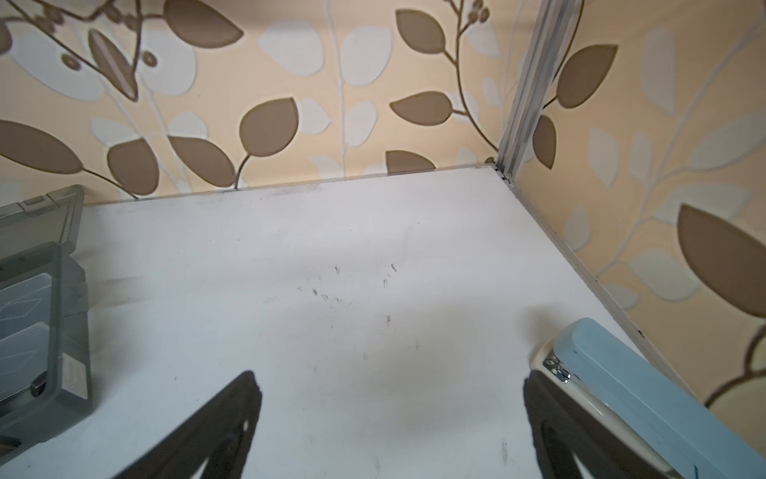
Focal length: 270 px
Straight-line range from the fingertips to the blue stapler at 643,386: 0.210 meters.
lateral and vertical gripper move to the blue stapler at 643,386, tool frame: Right 0.179 meters, then down 0.088 meters.
